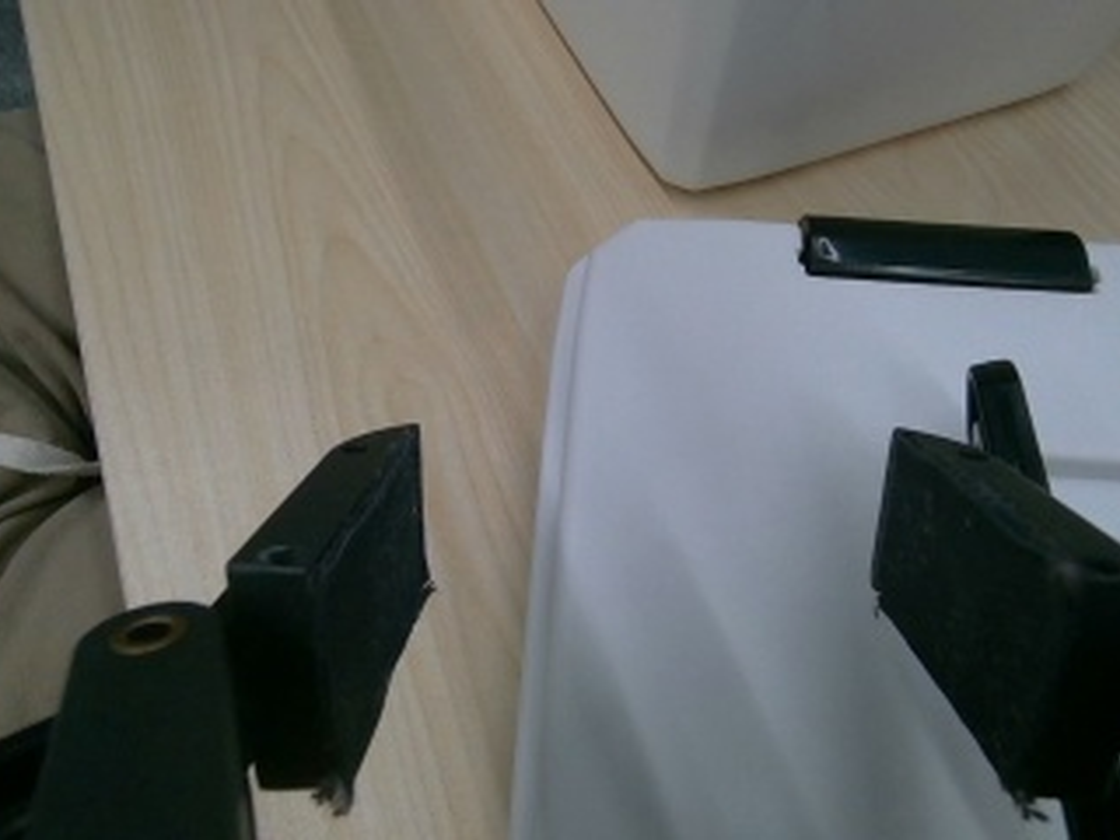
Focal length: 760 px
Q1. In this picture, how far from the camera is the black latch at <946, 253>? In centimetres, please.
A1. 17.8cm.

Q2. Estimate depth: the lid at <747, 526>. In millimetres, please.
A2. 148mm.

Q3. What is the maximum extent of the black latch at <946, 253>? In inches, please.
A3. 2.7in.

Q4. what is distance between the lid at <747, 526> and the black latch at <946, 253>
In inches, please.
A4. 3.4in.

